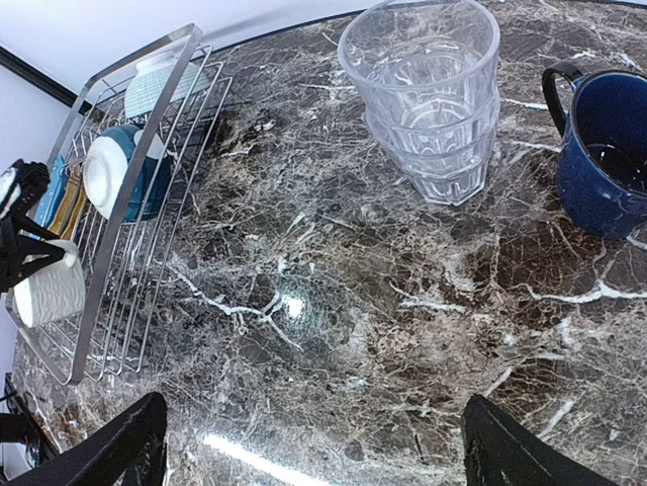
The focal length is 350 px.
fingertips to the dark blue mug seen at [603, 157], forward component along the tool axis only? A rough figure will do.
Approximately 14 centimeters.

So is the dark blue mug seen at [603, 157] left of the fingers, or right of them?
Right.

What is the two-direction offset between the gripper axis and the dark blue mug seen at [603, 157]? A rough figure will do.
Right 22 centimeters, then up 6 centimeters.

